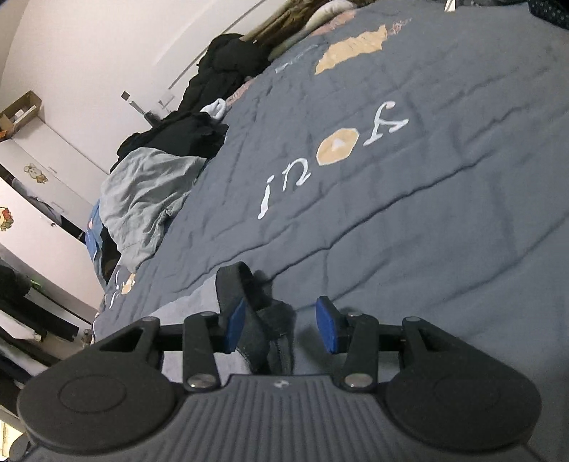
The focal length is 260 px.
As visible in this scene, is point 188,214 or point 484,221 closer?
point 484,221

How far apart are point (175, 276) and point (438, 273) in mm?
344

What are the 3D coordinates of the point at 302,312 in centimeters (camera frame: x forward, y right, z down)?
(18.7, 1.3, 5.9)

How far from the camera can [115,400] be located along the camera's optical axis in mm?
42

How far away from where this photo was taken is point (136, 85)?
1.446 meters

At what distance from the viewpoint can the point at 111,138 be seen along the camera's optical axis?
175.7 cm

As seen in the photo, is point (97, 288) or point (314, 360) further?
point (97, 288)

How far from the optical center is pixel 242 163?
1.466 ft

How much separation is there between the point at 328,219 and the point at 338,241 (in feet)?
0.094

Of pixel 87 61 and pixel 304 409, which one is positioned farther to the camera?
pixel 87 61

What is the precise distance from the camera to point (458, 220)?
0.143 meters

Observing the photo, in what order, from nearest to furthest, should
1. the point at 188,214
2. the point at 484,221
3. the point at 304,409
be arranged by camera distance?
the point at 304,409, the point at 484,221, the point at 188,214

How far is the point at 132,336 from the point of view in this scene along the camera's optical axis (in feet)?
0.231

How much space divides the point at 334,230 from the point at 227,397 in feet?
0.578

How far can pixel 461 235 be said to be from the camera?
137mm

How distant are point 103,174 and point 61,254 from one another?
35.84 inches

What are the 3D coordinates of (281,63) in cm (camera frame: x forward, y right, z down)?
(83.7, -1.0, -61.0)

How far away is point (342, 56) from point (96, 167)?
2316mm

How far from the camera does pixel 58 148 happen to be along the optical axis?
161.3 cm

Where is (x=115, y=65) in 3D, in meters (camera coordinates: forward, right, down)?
(1.301, -1.156, -1.157)

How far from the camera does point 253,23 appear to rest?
1.118 metres

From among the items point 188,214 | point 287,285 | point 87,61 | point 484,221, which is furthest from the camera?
point 87,61

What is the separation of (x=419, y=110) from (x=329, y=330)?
0.238m
